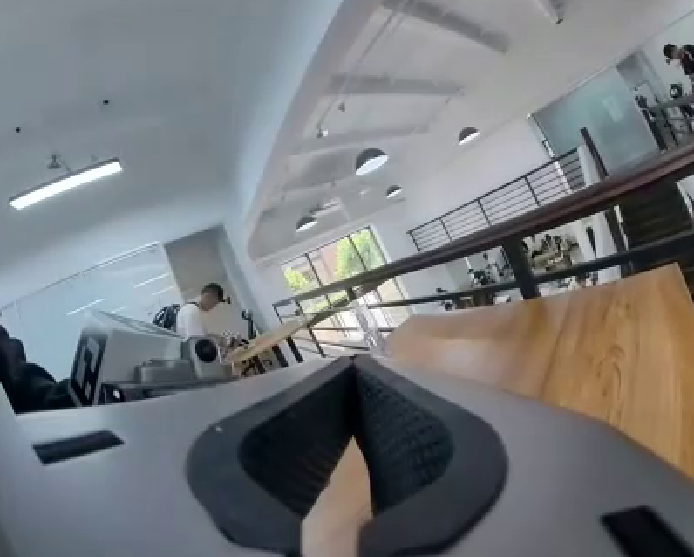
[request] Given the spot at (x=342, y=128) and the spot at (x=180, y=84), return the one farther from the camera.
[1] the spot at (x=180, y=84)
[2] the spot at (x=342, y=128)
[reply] 2
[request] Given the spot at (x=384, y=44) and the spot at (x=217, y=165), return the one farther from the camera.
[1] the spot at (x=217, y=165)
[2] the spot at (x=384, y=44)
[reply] 1
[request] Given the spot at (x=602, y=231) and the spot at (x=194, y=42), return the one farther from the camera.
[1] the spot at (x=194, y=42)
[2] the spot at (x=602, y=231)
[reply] 2
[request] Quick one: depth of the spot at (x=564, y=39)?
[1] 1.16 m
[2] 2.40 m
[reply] 2
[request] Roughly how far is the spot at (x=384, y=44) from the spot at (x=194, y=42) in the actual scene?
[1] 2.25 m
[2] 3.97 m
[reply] 1
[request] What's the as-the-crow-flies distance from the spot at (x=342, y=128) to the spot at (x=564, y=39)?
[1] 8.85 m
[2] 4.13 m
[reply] 2
